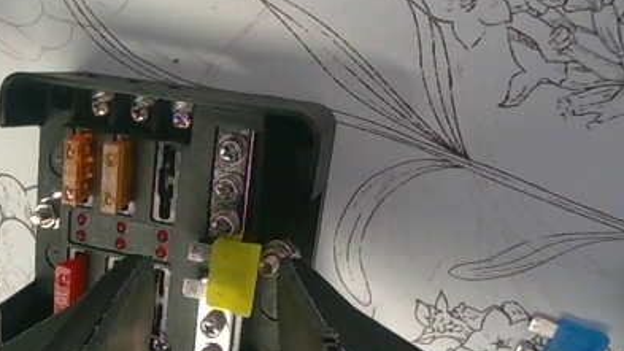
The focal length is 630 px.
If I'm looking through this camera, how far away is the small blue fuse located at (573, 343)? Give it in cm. I'd estimate 16.7cm.
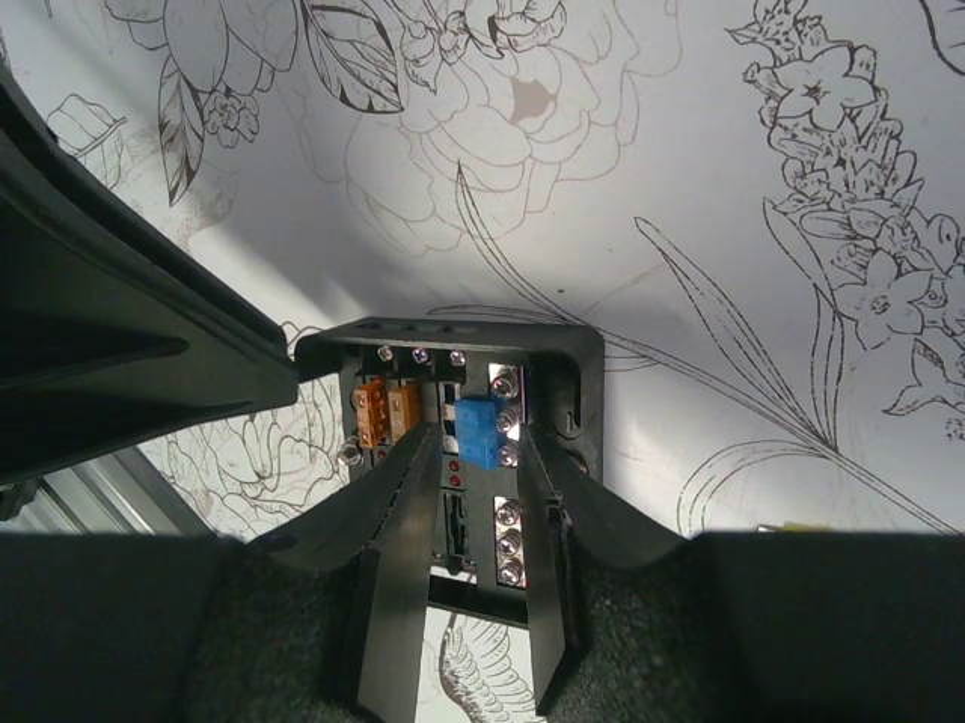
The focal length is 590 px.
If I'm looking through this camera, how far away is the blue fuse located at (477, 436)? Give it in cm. I'd estimate 16.5cm.
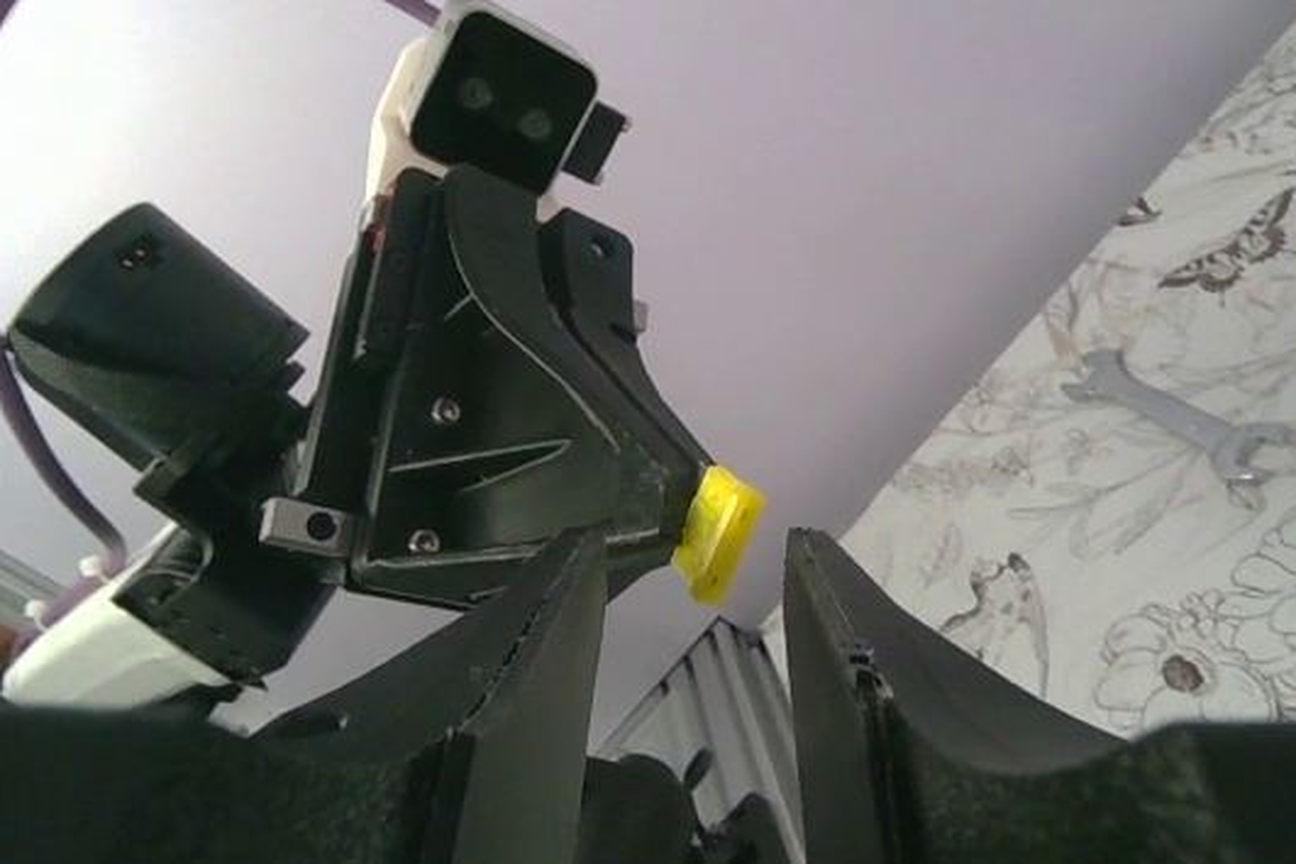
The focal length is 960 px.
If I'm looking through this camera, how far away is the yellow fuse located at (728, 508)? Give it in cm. I'd estimate 14.4cm.
